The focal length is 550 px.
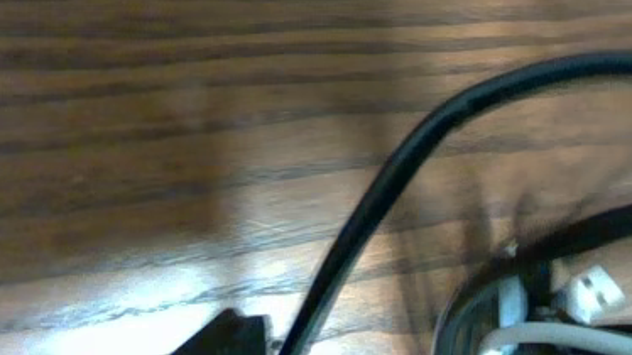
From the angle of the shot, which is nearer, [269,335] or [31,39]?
[31,39]

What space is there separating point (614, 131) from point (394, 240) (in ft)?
0.25

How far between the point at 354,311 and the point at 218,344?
57 mm

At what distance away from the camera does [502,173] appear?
14.2cm

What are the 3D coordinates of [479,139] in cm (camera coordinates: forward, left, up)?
(13.7, -4.2, 1.0)

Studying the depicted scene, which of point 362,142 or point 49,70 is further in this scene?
point 362,142

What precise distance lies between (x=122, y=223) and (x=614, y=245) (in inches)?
5.47

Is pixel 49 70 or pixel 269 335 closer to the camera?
pixel 49 70

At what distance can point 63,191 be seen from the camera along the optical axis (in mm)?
110

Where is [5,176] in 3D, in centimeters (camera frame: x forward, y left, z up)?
(10.7, 5.5, 0.0)

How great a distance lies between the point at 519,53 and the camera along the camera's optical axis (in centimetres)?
13.5

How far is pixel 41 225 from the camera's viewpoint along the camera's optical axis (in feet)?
0.36

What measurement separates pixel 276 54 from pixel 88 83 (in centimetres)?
3.6

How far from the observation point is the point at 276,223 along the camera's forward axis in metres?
0.12

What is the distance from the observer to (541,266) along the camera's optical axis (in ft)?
0.49

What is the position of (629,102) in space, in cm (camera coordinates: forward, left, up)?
(15.1, -9.3, 2.2)

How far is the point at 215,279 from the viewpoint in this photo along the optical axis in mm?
123

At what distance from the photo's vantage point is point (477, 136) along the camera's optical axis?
0.448ft

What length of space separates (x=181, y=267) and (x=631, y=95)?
0.13 meters

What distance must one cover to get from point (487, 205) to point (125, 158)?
8.8cm

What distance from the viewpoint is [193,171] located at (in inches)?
4.59
